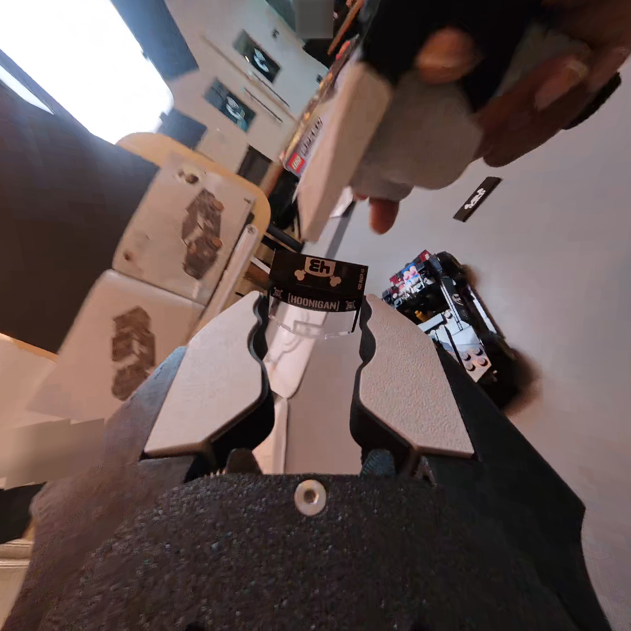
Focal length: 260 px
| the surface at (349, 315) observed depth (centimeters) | 14.0 |
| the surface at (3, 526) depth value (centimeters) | 127.1 |
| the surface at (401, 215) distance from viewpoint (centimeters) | 37.6 |
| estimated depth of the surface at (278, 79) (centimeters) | 468.6 |
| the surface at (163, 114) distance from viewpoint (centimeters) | 52.5 |
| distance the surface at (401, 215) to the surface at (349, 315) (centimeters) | 29.5 |
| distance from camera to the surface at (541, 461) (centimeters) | 6.0 |
